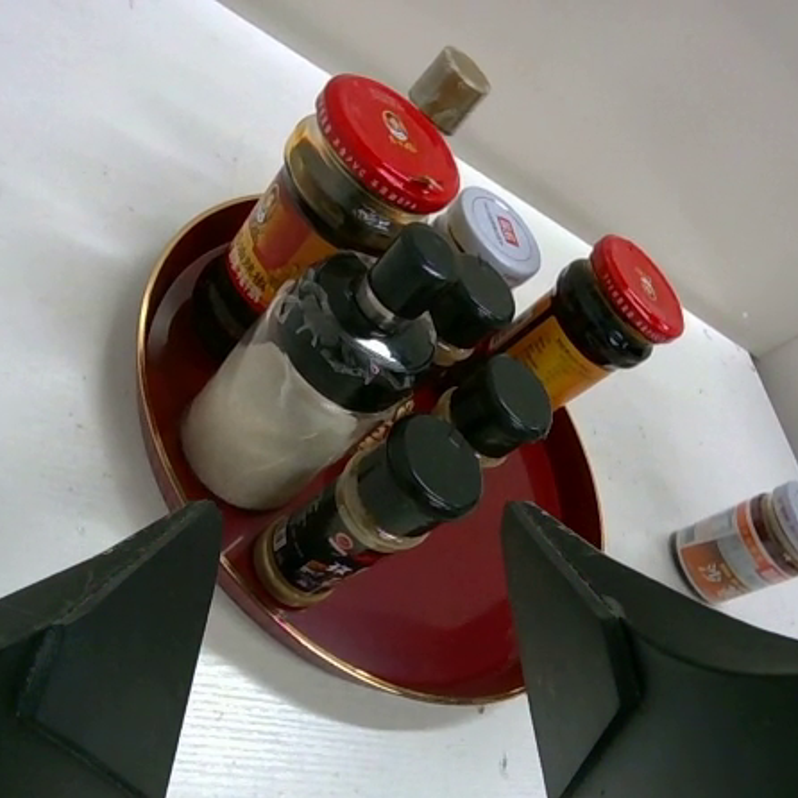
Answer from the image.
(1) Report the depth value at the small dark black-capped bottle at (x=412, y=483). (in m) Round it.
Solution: 0.23 m
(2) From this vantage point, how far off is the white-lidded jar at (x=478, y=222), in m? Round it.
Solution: 0.37 m
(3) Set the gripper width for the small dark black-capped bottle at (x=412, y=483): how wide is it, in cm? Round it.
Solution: 3 cm
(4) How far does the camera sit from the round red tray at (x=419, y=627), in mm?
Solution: 338 mm
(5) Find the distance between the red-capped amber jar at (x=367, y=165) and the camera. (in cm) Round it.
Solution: 25 cm
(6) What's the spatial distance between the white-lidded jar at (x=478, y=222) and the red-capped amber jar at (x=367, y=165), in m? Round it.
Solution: 0.13 m
